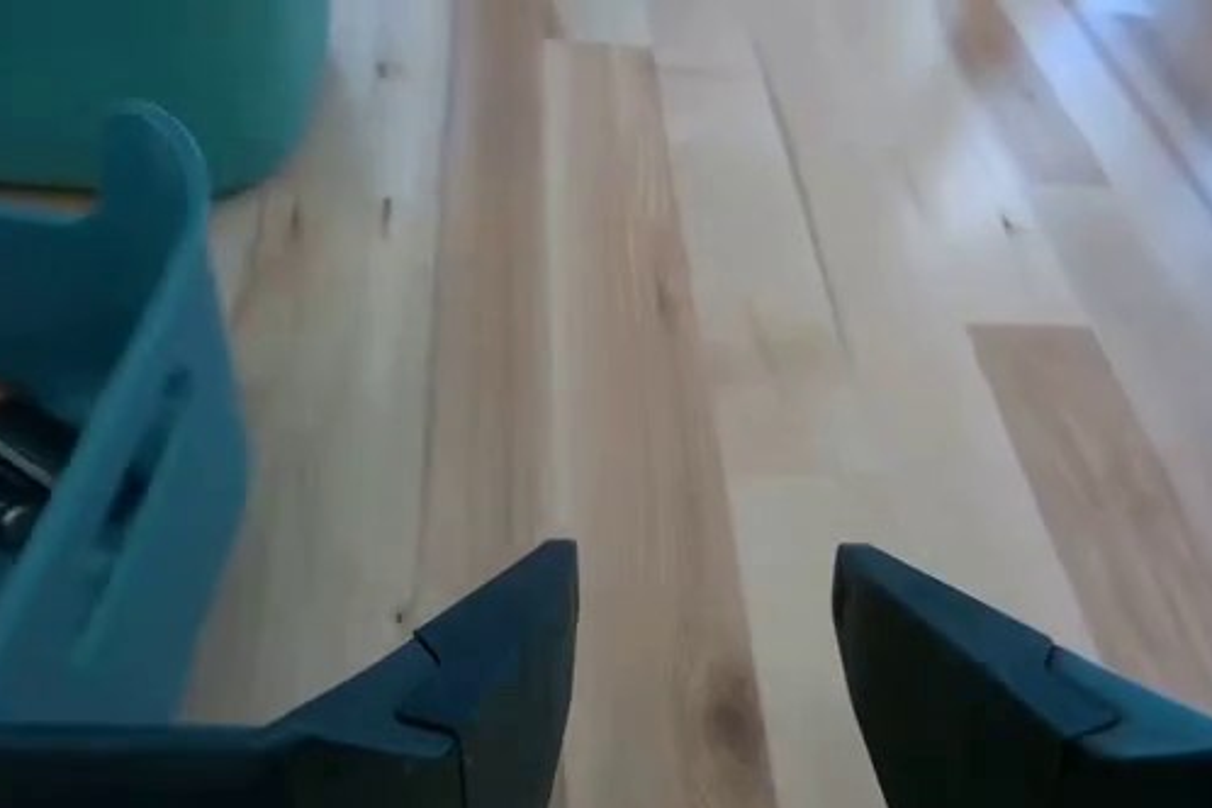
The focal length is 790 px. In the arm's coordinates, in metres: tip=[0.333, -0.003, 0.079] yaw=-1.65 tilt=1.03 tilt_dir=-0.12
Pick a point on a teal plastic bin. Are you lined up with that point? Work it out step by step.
Teal plastic bin: pixel (54, 300)
Going straight down, the gripper lands at: (667, 753)
Offset right in the image ≈ -0.143 m
Offset up in the image ≈ 0.085 m
Image right, in the arm's axes = (cos(yaw), sin(yaw)) = (cos(-1.65), sin(-1.65)) = (-0.079, -0.997)
Image up, in the arm's axes = (-sin(yaw), cos(yaw)) = (0.997, -0.079)
Move = offset right * image right + offset up * image up = -0.143 * (-0.079, -0.997) + 0.085 * (0.997, -0.079) = (0.096, 0.136) m
Target = tip + move = (0.333, -0.003) + (0.096, 0.136) = (0.429, 0.133) m
Length of the move = sqrt(0.096^2 + 0.136^2) = 0.166 m
Lined up (within 0.02 m)? 0.166 >= 0.02, so no
